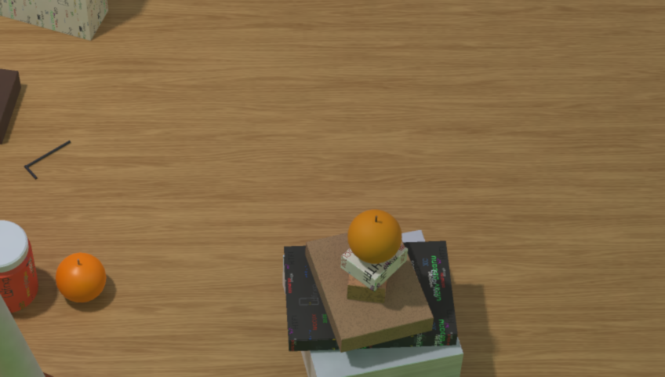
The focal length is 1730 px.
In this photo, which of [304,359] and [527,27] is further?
[527,27]

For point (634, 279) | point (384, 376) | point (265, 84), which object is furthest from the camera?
point (265, 84)

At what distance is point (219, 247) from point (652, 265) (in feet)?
1.857

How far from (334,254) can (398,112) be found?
0.363 metres

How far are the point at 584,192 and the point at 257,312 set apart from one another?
0.479 metres

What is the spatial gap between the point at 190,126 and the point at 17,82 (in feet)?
0.811

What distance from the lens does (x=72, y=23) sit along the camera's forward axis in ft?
8.063

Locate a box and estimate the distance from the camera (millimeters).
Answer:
(365,316), 2057 millimeters

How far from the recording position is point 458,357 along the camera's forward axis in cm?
209.7

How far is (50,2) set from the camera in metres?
2.439

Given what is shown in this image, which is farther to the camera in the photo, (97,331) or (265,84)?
(265,84)

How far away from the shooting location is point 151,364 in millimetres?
2149

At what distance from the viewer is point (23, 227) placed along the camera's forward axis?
2271mm

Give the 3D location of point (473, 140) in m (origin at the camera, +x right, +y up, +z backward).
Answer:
(0.194, 0.065, -2.382)

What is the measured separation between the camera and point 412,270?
2099mm

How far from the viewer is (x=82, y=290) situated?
2.163 m

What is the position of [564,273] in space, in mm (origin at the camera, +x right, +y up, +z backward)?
(301, -111, -2250)

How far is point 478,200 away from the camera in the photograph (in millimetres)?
2319
